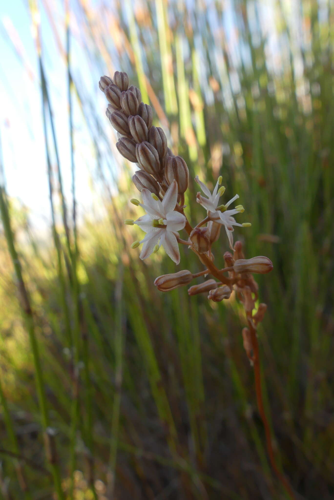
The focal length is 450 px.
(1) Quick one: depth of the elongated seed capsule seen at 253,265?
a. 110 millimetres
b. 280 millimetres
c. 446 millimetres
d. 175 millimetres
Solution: a
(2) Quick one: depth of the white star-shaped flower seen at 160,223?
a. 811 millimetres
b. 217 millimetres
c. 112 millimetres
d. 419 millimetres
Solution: c
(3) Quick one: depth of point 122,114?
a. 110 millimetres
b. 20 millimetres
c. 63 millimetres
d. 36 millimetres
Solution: a
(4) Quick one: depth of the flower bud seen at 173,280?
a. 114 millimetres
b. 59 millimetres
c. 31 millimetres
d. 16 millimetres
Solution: a
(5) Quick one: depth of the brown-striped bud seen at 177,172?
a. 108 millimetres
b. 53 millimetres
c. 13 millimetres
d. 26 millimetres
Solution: a
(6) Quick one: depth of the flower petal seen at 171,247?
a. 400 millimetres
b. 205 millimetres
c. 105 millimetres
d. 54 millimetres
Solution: c
